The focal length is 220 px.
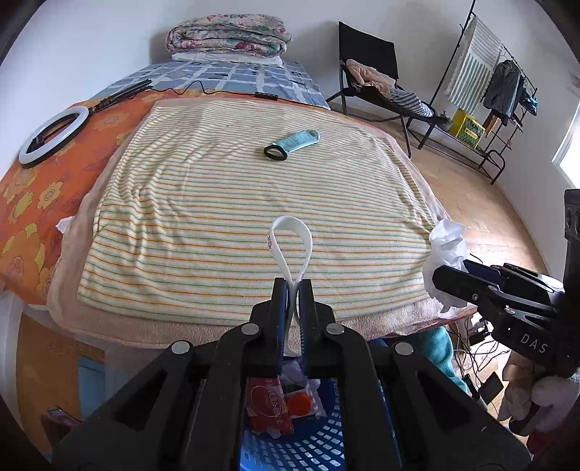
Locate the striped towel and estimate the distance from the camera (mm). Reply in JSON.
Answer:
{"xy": [236, 203], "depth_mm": 264}

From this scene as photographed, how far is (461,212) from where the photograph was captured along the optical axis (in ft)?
3.57

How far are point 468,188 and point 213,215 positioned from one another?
6.390 feet

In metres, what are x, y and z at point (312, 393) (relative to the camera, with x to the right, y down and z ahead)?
(0.040, 0.308, 0.331)

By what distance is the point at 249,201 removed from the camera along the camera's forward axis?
27.1cm

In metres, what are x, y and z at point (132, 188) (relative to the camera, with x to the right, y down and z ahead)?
(-0.203, -0.051, 0.232)

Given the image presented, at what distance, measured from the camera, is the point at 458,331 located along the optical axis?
530 mm

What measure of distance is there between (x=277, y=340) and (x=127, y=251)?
0.20 m

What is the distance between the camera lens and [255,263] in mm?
222

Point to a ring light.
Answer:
[54,136]

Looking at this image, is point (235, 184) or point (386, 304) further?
point (235, 184)

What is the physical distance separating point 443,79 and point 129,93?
202.3cm

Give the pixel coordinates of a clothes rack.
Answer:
[500, 91]

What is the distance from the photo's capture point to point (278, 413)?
0.30 m

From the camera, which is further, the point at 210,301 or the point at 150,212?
the point at 150,212

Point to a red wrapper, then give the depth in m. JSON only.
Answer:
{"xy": [266, 409], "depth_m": 0.303}

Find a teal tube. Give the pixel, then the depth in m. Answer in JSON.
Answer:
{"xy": [299, 140], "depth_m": 0.378}

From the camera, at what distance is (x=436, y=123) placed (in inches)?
38.65

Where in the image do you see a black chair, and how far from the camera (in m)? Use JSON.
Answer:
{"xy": [367, 50], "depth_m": 1.196}

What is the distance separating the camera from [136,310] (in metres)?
0.15

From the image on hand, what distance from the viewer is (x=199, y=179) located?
0.898 ft

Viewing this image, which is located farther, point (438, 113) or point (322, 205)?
point (438, 113)

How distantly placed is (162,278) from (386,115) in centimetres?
207.4
